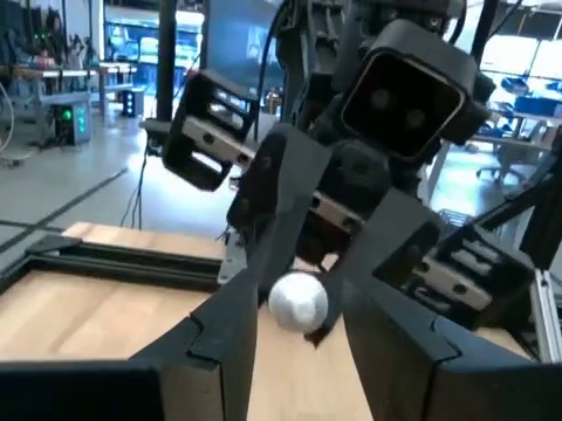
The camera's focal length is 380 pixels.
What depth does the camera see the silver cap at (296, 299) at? 0.109 m
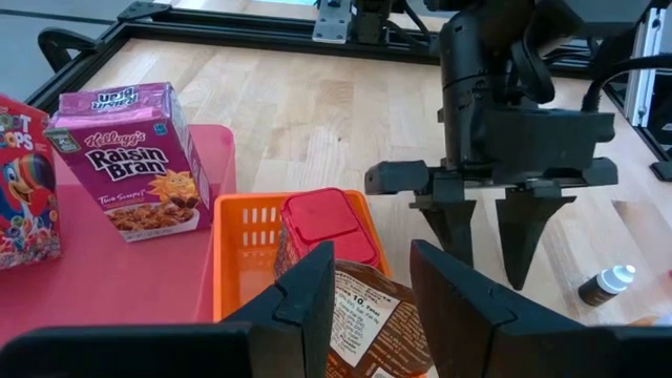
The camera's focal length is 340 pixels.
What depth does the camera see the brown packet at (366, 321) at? 0.173 m
